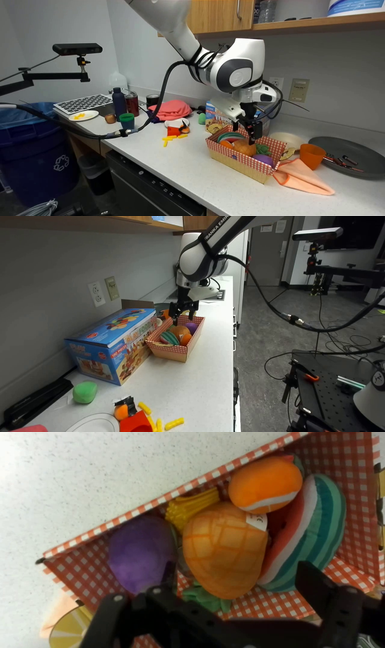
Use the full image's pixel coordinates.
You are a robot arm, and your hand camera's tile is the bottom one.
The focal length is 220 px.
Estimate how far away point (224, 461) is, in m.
0.24
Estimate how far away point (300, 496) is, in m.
0.19
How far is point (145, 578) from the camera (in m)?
0.21
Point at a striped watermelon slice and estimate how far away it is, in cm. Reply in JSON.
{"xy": [320, 534], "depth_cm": 18.3}
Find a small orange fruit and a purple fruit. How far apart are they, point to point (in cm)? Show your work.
Small orange fruit: at (265, 483), depth ~ 16.9 cm
Purple fruit: at (140, 555), depth ~ 20.5 cm
Difference across the image ~ 11.9 cm
Depth difference = 20.5 - 16.9 = 3.6 cm
Distance = sqrt(difference across the image**2 + depth difference**2) = sqrt(11.9**2 + 3.6**2) = 12.4 cm
